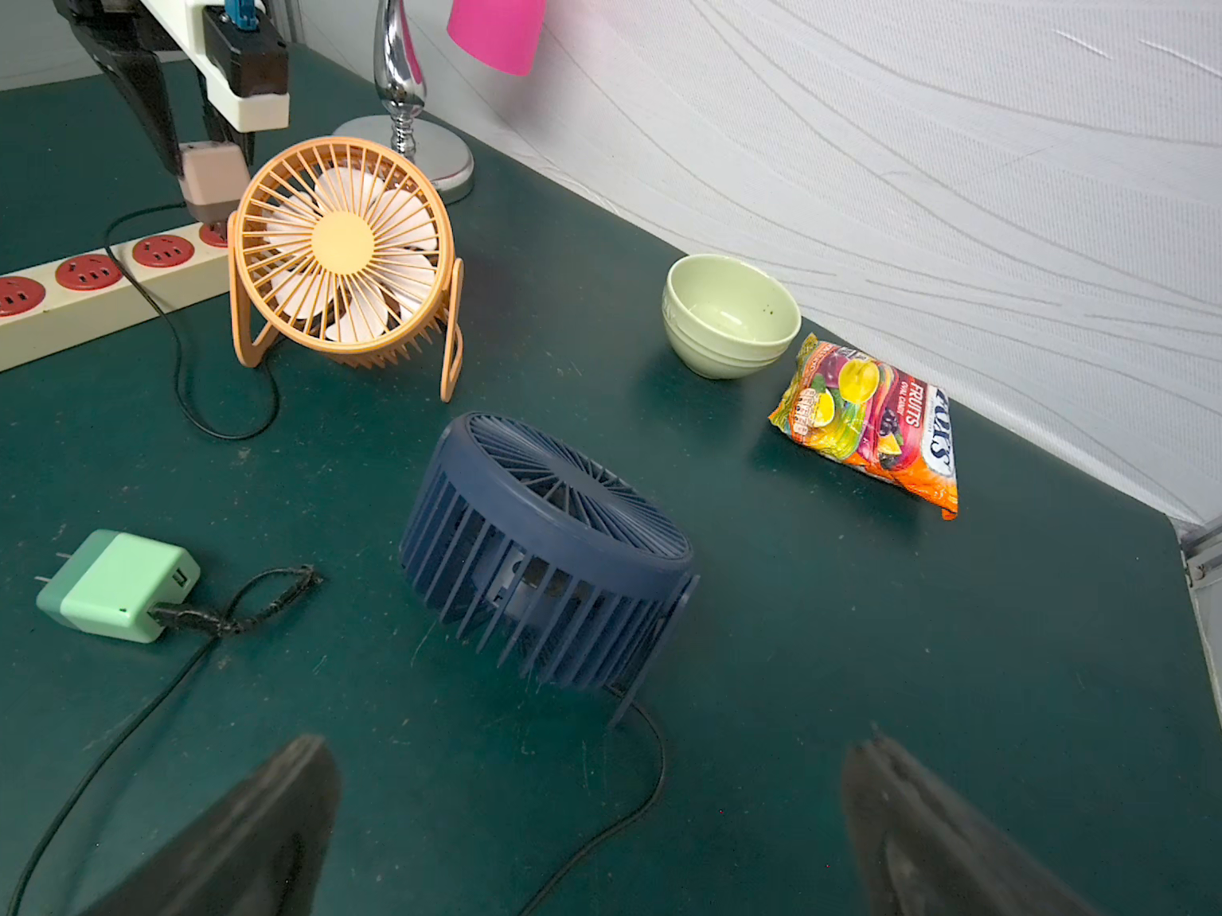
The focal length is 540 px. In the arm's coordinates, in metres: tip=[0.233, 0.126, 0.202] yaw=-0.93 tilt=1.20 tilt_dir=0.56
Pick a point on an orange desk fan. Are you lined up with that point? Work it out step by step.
Orange desk fan: at (342, 256)
Going straight down, the gripper lands at: (498, 900)
Error right in the picture ≈ -0.143 m
Error up in the picture ≈ 0.305 m
Picture right, in the arm's axes = (cos(yaw), sin(yaw)) = (cos(-0.93), sin(-0.93)) = (0.598, -0.802)
Picture up, in the arm's axes = (-sin(yaw), cos(yaw)) = (0.802, 0.598)
Move = error right · picture right + error up · picture up = -0.143 · (0.598, -0.802) + 0.305 · (0.802, 0.598) = (0.159, 0.297) m
Target = tip + move = (0.233, 0.126) + (0.159, 0.297) = (0.392, 0.423) m
Length of the move = √(0.159² + 0.297²) = 0.337 m
Lined up (within 0.02 m)? 0.337 ≥ 0.02, so no
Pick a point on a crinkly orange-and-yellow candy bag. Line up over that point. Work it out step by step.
Crinkly orange-and-yellow candy bag: at (862, 412)
Going straight down, the gripper lands at: (498, 900)
Error right in the picture ≈ 0.255 m
Error up in the picture ≈ 0.295 m
Picture right, in the arm's axes = (cos(yaw), sin(yaw)) = (cos(-0.93), sin(-0.93)) = (0.598, -0.802)
Picture up, in the arm's axes = (-sin(yaw), cos(yaw)) = (0.802, 0.598)
Move = error right · picture right + error up · picture up = 0.255 · (0.598, -0.802) + 0.295 · (0.802, 0.598) = (0.389, -0.028) m
Target = tip + move = (0.233, 0.126) + (0.389, -0.028) = (0.622, 0.098) m
Length of the move = √(0.389² + (-0.028)²) = 0.390 m
Already lined up (within 0.02 m)? 0.390 ≥ 0.02, so no
